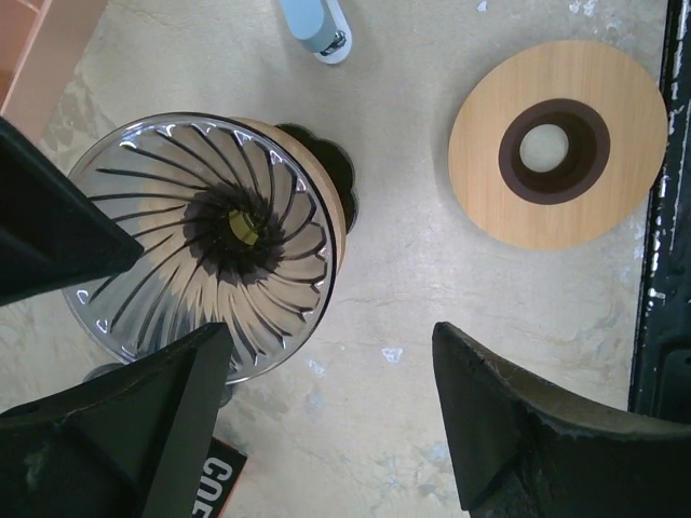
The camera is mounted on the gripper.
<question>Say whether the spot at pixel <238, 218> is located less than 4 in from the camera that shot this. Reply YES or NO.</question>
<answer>NO.</answer>
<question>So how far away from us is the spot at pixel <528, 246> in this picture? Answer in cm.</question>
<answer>I'd say 27 cm.</answer>
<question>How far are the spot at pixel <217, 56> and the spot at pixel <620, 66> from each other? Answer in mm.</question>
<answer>roughly 247 mm</answer>
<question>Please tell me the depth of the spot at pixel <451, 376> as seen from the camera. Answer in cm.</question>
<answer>The depth is 12 cm.</answer>
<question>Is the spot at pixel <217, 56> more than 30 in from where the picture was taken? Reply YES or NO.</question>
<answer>NO.</answer>
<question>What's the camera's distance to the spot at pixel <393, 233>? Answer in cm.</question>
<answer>31 cm from the camera.</answer>
